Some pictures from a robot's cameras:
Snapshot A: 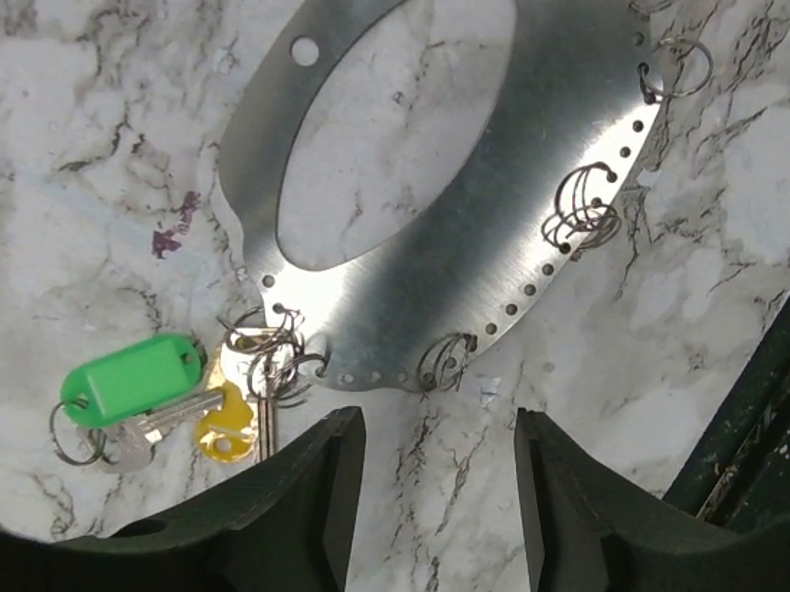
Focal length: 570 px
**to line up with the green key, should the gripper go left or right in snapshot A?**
Left

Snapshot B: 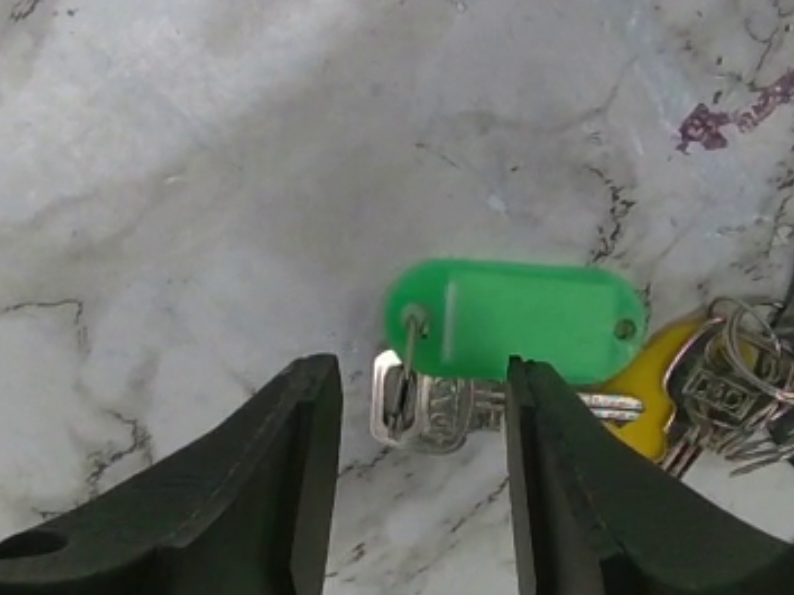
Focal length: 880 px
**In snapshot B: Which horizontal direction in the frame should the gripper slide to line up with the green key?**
Right

